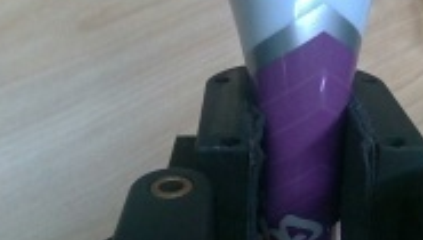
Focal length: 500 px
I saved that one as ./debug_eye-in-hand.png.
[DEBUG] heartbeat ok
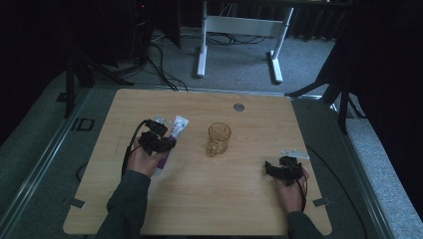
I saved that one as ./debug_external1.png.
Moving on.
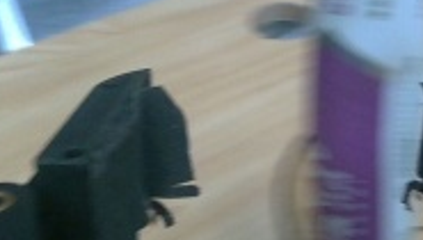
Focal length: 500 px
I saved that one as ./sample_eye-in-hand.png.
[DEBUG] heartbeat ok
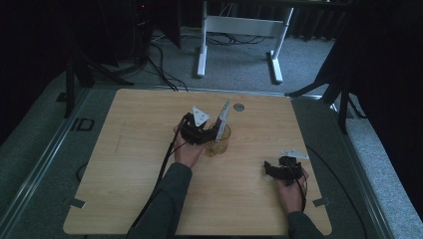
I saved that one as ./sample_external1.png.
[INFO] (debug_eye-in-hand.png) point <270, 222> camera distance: 9.1cm.
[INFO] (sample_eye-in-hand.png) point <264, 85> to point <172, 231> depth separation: 6.7cm.
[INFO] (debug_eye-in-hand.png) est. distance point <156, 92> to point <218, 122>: 13.7cm.
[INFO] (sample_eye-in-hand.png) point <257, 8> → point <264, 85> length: 9.1cm.
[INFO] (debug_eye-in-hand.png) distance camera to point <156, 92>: 21.9cm.
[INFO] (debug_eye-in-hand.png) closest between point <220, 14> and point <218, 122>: Point <218, 122>.
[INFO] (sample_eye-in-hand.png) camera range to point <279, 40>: 35.3cm.
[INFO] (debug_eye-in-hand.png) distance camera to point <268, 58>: 8.4cm.
